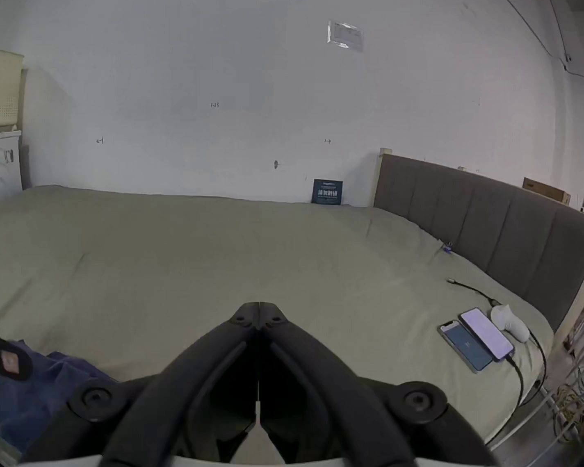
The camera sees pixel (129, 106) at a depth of 0.86 meters.
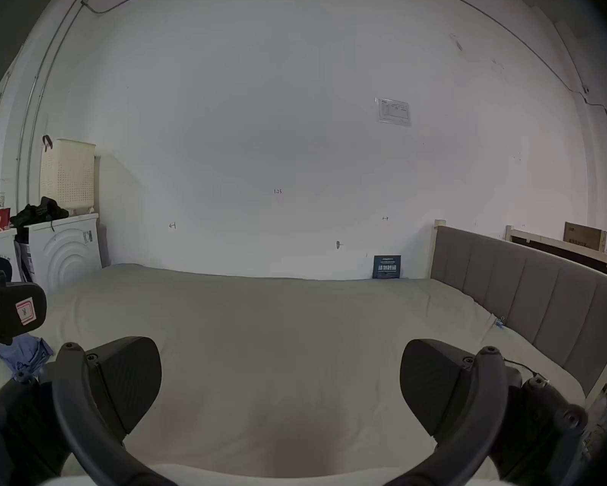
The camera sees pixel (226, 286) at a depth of 0.99 meters.
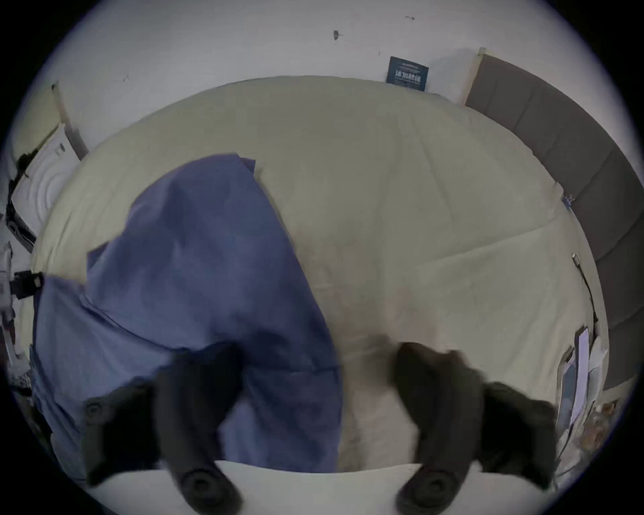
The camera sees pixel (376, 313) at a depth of 0.11 meters.
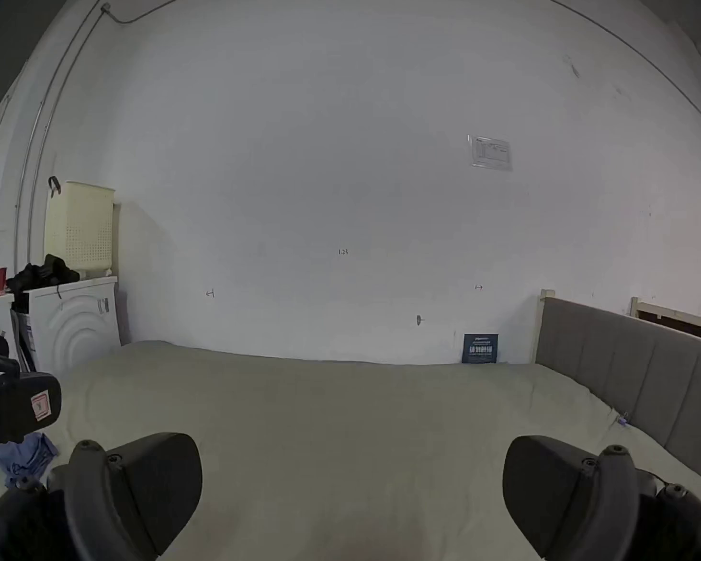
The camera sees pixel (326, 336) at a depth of 1.18 meters.
